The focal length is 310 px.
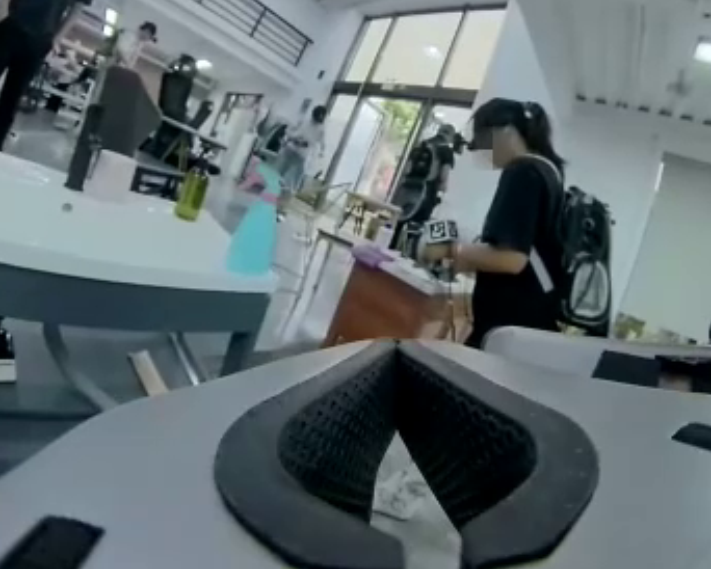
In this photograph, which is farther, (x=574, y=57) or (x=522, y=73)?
(x=522, y=73)

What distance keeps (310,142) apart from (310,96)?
291.7 centimetres

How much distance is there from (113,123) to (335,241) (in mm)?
1249

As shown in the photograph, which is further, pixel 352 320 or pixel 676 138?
pixel 676 138

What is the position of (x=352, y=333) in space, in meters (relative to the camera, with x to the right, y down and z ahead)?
(-0.013, 0.197, 1.306)

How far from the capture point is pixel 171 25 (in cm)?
356.0

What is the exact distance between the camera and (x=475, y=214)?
10.931 ft

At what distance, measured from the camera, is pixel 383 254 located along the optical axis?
126.2 centimetres

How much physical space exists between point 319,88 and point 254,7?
77.22 inches

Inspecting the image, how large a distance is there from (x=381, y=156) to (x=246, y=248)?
4.529 meters

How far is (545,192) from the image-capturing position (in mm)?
694

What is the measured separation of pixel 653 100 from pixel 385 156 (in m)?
3.646

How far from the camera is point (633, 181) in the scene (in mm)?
2393

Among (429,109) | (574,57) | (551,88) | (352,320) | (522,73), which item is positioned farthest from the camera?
(429,109)

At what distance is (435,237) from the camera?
35.34 inches

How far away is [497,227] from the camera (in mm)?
751

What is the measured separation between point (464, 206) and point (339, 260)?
6.433ft

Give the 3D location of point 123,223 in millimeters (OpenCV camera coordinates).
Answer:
(-423, -86, 508)

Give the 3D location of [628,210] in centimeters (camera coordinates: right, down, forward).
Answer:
(275.6, -57.0, 246.4)

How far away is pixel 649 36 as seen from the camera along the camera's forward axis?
1.215 metres

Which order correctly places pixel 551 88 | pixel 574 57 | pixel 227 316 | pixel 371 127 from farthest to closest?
pixel 371 127 > pixel 551 88 > pixel 574 57 > pixel 227 316

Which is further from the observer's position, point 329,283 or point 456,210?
point 456,210

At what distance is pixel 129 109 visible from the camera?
109.3 cm
